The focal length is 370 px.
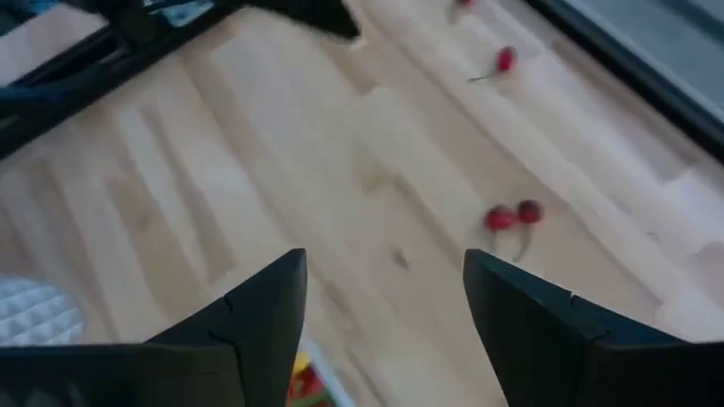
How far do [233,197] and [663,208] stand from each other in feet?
1.301

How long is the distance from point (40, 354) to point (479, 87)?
0.397 meters

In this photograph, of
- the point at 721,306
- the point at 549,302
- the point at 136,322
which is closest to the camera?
the point at 549,302

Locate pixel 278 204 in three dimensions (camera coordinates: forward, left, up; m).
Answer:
(0.364, 0.081, -0.003)

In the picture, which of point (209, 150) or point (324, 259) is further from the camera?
point (209, 150)

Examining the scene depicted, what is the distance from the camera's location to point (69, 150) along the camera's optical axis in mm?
419

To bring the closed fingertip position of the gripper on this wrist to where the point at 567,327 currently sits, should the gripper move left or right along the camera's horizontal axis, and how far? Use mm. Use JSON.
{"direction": "right", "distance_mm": 25}

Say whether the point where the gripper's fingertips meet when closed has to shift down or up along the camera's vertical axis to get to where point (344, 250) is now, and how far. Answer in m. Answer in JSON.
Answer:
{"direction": "down", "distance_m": 0.027}

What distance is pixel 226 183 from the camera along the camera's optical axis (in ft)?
1.244

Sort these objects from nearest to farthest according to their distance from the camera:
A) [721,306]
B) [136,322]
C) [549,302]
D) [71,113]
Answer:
[549,302], [721,306], [136,322], [71,113]

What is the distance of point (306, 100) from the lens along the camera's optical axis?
15.71 inches

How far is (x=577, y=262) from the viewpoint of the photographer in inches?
12.27

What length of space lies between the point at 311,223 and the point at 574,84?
0.294m

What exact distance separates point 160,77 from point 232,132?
0.131 m

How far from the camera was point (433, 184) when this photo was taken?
350mm

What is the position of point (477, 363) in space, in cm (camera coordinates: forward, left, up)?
(29.8, -9.5, -13.2)

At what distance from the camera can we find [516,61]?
1.247 ft

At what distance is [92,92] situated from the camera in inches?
16.94

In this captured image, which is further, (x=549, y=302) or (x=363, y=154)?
(x=363, y=154)

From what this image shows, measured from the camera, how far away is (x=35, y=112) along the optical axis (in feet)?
1.390

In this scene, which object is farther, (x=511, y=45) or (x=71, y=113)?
(x=71, y=113)

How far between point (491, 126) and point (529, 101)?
47mm

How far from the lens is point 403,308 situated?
31.9 cm

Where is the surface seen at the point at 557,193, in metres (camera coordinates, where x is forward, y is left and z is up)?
(0.332, -0.178, 0.006)

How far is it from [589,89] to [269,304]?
0.399 m

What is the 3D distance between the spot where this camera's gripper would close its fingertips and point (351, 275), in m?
0.231

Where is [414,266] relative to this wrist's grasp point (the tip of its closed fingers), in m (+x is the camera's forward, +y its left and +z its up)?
(0.220, -0.037, -0.040)
